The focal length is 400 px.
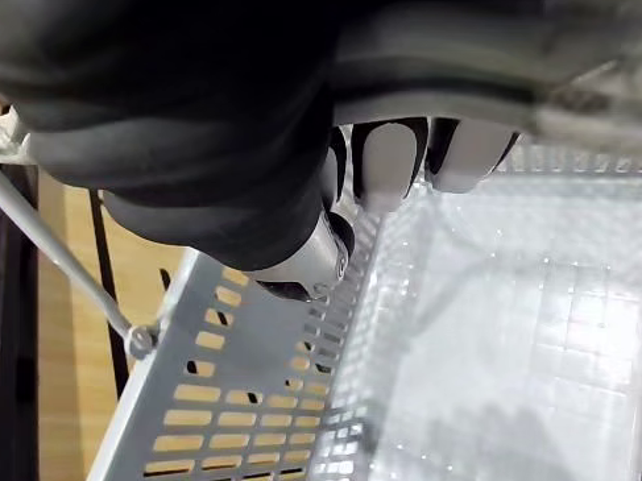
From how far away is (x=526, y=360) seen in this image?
267 millimetres

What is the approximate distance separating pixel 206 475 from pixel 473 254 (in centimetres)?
24.7

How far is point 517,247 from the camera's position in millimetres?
307

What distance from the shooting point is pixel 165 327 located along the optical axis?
0.20 metres

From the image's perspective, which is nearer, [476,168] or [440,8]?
[440,8]

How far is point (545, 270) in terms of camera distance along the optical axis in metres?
0.29

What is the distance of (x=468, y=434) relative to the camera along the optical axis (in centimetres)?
26.4

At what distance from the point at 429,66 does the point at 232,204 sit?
3.9cm

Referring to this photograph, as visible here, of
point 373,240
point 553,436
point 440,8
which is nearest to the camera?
point 440,8

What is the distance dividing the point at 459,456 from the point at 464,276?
5.18 inches

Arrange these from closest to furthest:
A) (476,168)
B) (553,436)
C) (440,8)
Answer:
1. (440,8)
2. (476,168)
3. (553,436)

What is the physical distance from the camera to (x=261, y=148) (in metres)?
0.06

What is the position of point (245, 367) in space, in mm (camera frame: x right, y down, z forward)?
(-47, 79, 243)

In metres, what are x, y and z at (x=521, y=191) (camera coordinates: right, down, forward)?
(0.153, -0.037, 0.309)

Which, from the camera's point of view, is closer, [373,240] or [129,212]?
[129,212]

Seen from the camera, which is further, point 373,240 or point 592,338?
point 373,240

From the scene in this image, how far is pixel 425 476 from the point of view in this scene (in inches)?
10.59

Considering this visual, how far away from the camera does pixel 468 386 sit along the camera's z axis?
274 millimetres

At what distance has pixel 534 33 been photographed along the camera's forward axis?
6.0cm

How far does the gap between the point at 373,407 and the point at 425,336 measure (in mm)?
69

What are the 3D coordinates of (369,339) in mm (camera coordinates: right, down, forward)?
(41, 84, 334)

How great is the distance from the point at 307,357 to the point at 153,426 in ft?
0.42

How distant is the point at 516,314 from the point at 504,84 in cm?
26.8
